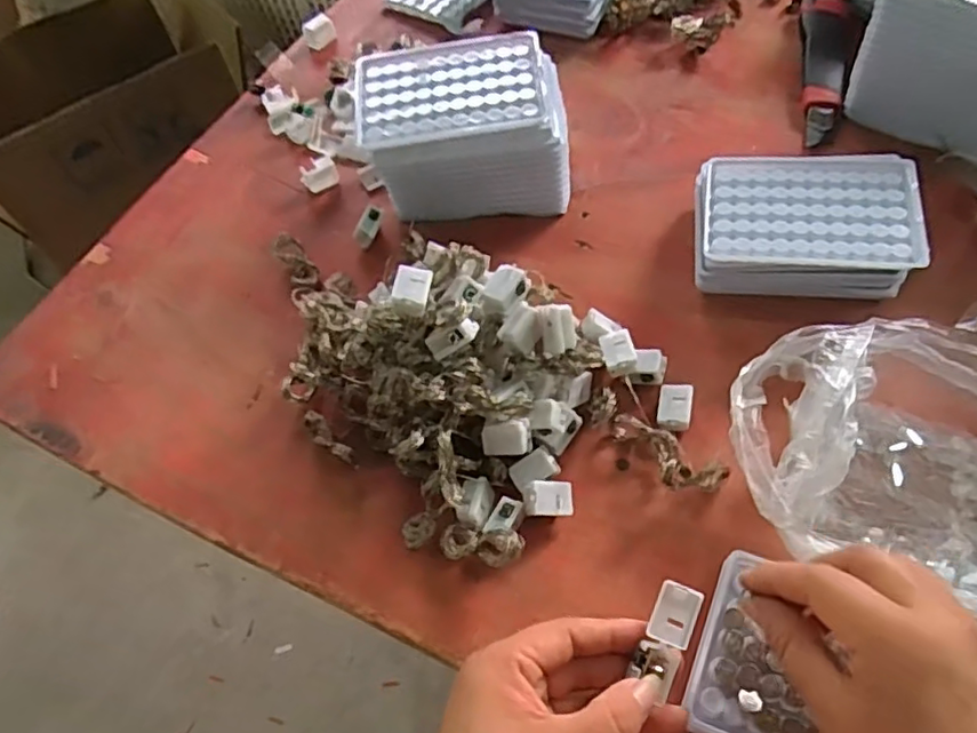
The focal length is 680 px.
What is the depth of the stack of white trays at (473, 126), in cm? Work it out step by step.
Endpoints: (354, 126), (567, 126)
True span ~ 15.5 cm
Apparent span = 567 - 354 = 213 px
Distance from the camera = focal length * true span / apparent span = 680 * 15.5 / 213 = 49.5 cm
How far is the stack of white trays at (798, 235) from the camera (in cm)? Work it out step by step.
Endpoints: (694, 228), (927, 228)
True span ~ 15.4 cm
Apparent span = 927 - 694 = 233 px
Distance from the camera = focal length * true span / apparent span = 680 * 15.4 / 233 = 44.9 cm
